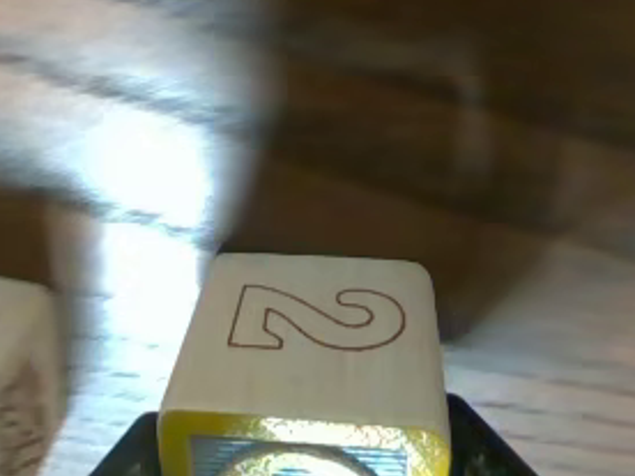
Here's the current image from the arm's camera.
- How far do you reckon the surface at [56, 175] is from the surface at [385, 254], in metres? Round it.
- 0.05 metres.
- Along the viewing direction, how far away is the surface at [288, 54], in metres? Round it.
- 0.09 metres.
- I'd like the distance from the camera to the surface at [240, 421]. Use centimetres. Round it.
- 8 centimetres.
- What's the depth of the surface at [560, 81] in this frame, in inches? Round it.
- 3 inches.
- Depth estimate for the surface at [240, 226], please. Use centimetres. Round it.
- 10 centimetres.
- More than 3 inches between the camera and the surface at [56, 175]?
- Yes.
